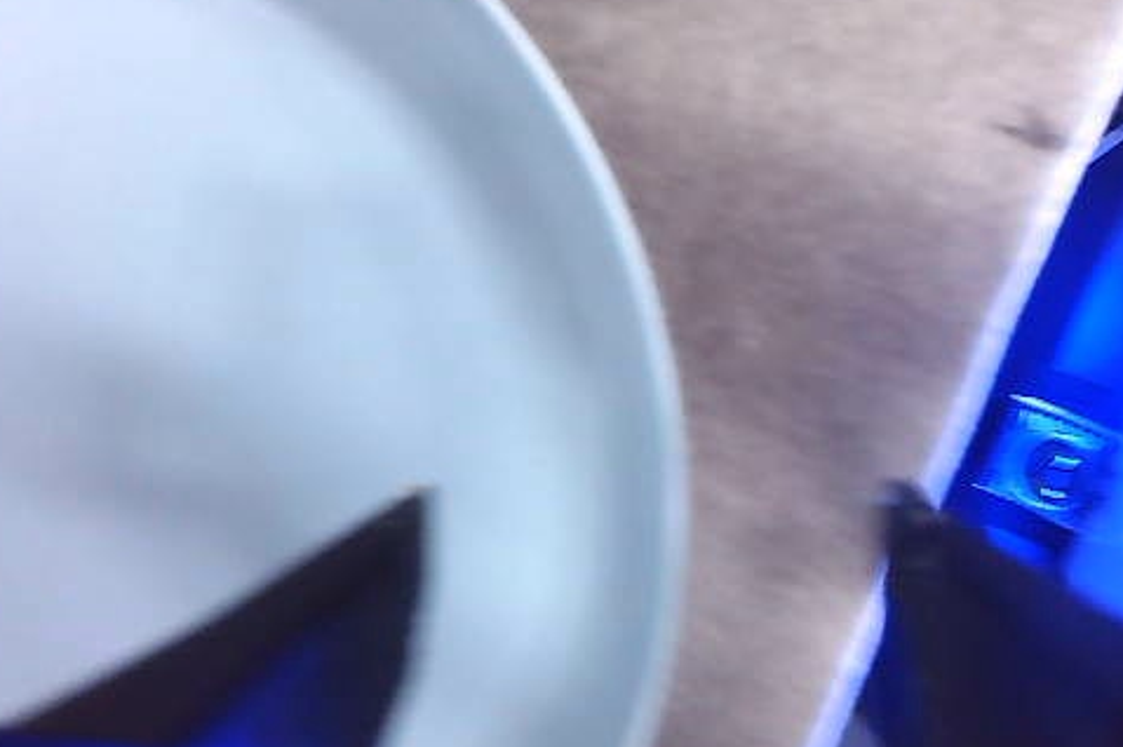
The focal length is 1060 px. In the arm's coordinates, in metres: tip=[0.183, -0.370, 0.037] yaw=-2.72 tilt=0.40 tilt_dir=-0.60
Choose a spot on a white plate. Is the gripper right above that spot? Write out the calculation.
White plate: at (269, 250)
Where the gripper would land: (700, 478)
Error right in the picture: about -0.068 m
Error up in the picture: about 0.035 m
Picture right, in the arm's axes = (cos(yaw), sin(yaw)) = (cos(-2.72), sin(-2.72)) = (-0.912, -0.409)
Picture up, in the arm's axes = (-sin(yaw), cos(yaw)) = (0.409, -0.912)
Move = error right * picture right + error up * picture up = -0.068 * (-0.912, -0.409) + 0.035 * (0.409, -0.912) = (0.076, -0.004) m
New position = tip + move = (0.183, -0.370) + (0.076, -0.004) = (0.259, -0.374) m
Distance to move = sqrt(0.076^2 + (-0.004)^2) = 0.076 m
Lined up (within 0.02 m)? 0.076 >= 0.02, so no
